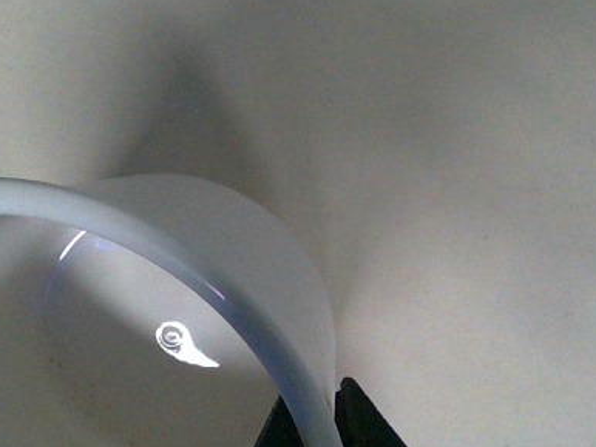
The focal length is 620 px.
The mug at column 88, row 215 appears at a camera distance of seven centimetres.
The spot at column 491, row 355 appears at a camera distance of seventeen centimetres.
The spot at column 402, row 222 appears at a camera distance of seventeen centimetres.
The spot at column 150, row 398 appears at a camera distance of seventeen centimetres.
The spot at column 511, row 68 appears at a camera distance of eighteen centimetres.
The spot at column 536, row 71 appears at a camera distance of eighteen centimetres.
